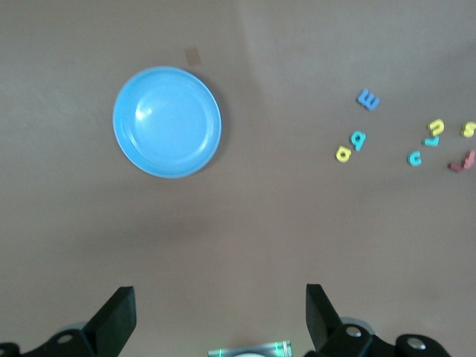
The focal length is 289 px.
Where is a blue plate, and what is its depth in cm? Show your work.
Location: (167, 121)
Edge pixels: (167, 66), (167, 178)
Size in the image = 178 - 66 = 112 px
Physical size ≈ 20.1 cm
Distance = focal length * physical size / size in the image = 289 * 20.1 / 112 = 51.9 cm
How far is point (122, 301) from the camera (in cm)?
13.4
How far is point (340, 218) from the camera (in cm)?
59.0
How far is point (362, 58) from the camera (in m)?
0.516
